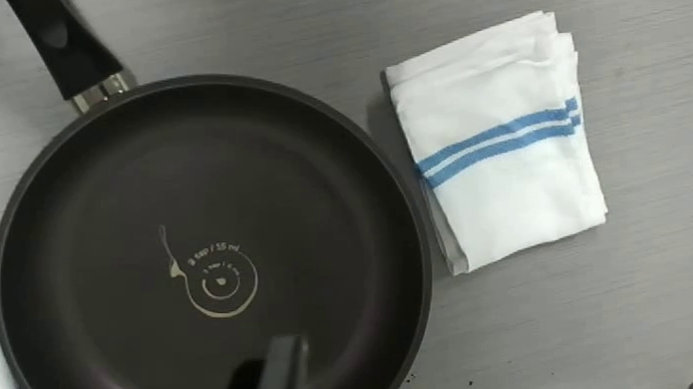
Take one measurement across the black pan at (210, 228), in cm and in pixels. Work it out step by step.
True size ≈ 25.8 cm
Edges: (9, 200), (390, 165)
Apparent size = √((390 − 9)² + (200 − 165)²) = 383 px
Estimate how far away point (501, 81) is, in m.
0.56
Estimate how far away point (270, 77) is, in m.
0.55
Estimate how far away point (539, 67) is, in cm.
56.0
